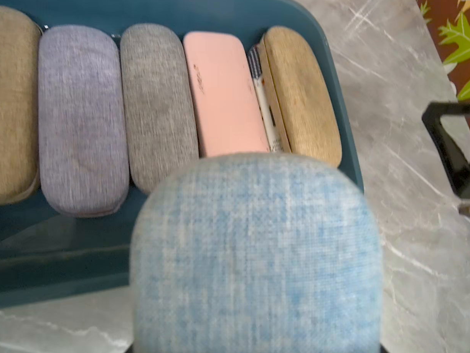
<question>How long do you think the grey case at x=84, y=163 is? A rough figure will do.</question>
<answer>I make the grey case at x=84, y=163 about 16 centimeters.</answer>
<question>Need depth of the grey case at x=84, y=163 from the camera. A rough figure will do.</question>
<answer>Roughly 20 centimeters.</answer>
